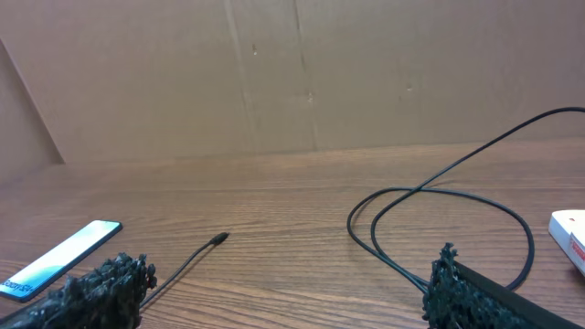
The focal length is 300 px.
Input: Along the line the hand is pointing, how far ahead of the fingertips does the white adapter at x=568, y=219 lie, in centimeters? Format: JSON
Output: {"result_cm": 18.7}
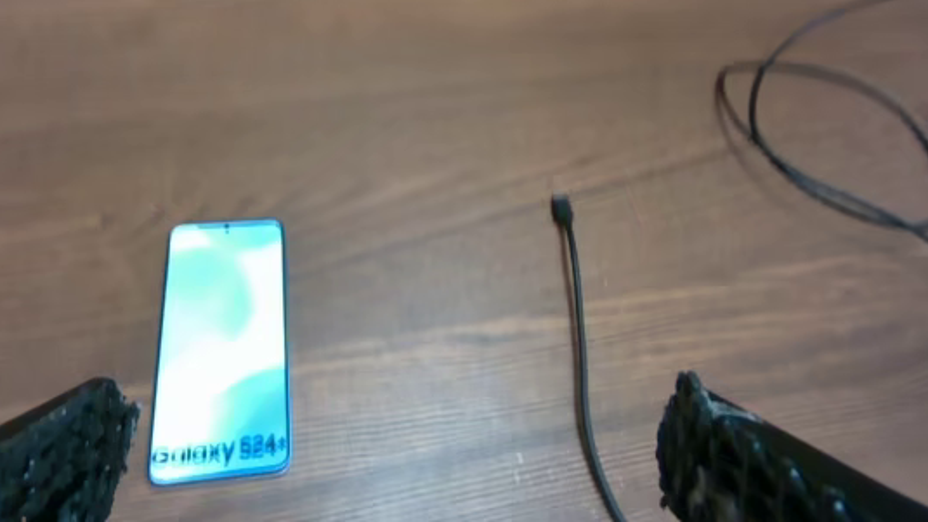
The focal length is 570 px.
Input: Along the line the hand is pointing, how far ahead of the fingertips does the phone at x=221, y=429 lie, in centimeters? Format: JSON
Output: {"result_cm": 15.2}
